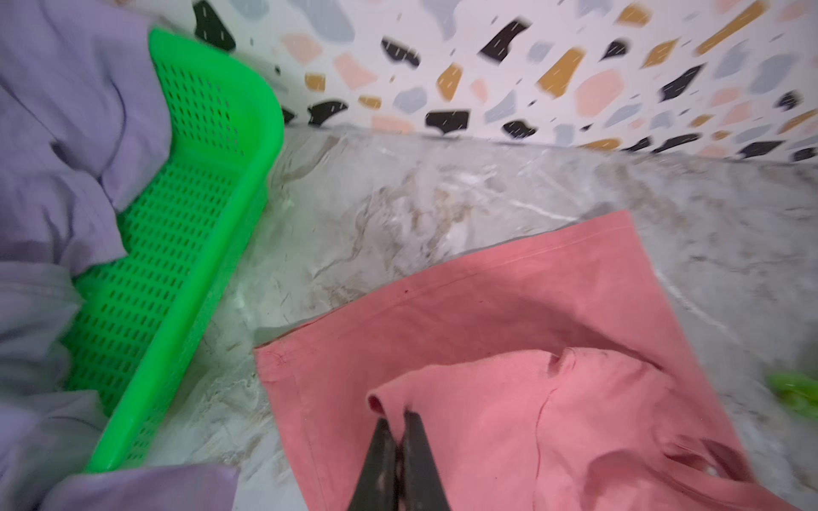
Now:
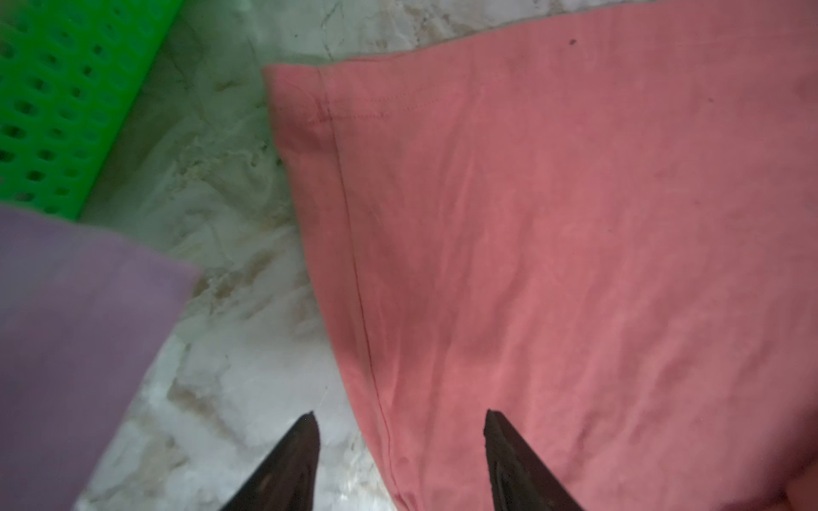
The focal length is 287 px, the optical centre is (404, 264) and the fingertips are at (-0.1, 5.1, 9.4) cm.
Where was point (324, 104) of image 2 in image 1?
[283, 356]
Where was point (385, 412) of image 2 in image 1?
out of view
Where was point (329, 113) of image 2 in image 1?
[286, 359]
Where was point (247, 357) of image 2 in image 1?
[248, 504]
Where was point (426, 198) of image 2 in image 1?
[342, 390]
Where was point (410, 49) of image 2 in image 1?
[327, 310]
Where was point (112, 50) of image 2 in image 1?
[182, 356]
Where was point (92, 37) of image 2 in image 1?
[175, 356]
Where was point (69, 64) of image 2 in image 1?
[166, 372]
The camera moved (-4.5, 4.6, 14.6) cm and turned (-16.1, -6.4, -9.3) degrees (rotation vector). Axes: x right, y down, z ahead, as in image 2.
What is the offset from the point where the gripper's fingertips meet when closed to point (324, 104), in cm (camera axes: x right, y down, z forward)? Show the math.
Same point in image 1: (283, 356)
Lens distortion: small, but non-square pixels can throw off triangulation
Estimated depth ≈ 13.3 cm
Right of the camera ≈ -3.7 cm
Down from the camera ≈ -7.0 cm
From the fingertips = (right, down, depth) − fingertips = (-3.7, -7.0, 13.3) − (-0.1, 5.1, 9.4) = (-3.6, -12.1, 3.9) cm
Is that point where the fingertips would close? no
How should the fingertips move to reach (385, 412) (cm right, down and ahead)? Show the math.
Same point in image 1: out of view, so can't triangulate
Estimated depth ≈ 13.4 cm
Right of the camera ≈ -0.9 cm
Down from the camera ≈ 6.5 cm
From the fingertips = (right, down, depth) − fingertips = (-0.9, 6.5, 13.4) − (-0.1, 5.1, 9.4) = (-0.8, 1.4, 4.0) cm
Is that point where the fingertips would close? no
